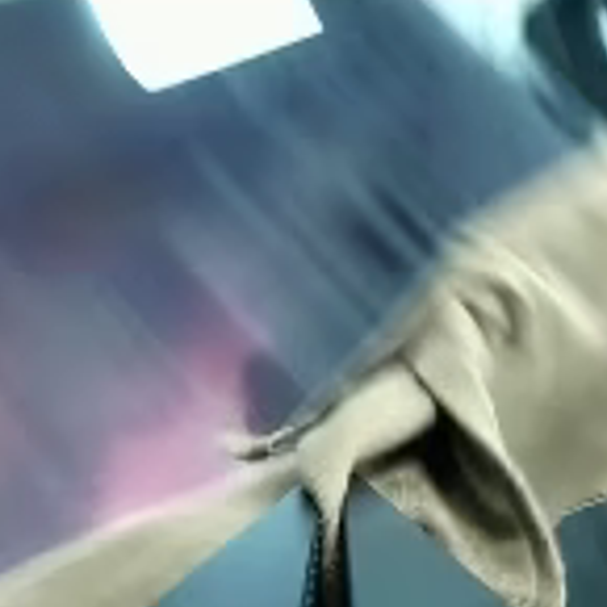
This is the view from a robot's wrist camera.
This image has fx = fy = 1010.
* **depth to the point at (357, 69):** 1.12 meters
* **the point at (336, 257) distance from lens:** 0.92 meters
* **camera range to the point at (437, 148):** 1.08 meters
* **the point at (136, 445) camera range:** 0.72 meters
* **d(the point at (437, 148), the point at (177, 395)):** 0.46 meters
